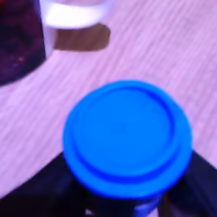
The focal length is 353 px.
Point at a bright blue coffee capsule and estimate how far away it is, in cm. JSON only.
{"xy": [128, 137], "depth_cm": 8.6}
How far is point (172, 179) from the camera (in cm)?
8.2
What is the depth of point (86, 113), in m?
0.090
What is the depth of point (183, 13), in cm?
19.9
